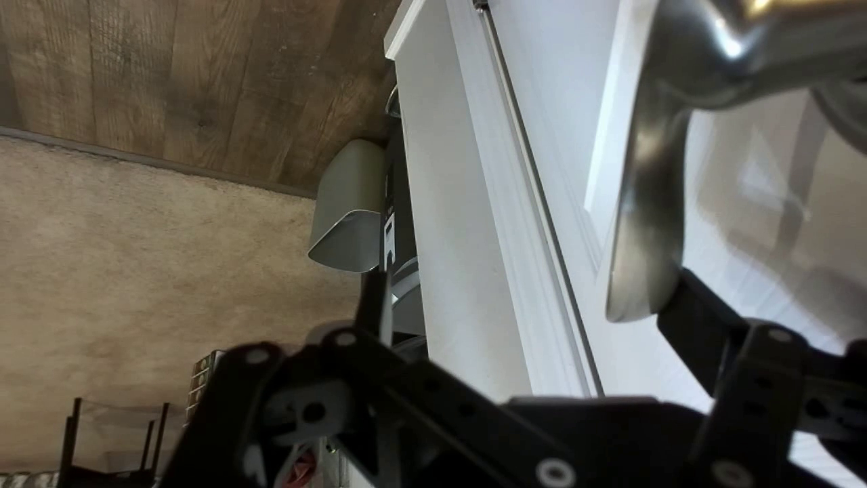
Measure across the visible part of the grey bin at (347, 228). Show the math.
Real span ≈ 35.1 cm
Edges: (343, 269), (352, 141)
Span in pixels = sqrt((352 - 343)^2 + (269 - 141)^2) = 128 px
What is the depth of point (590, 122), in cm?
49.4
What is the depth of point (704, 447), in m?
0.07
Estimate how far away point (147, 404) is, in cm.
292.9
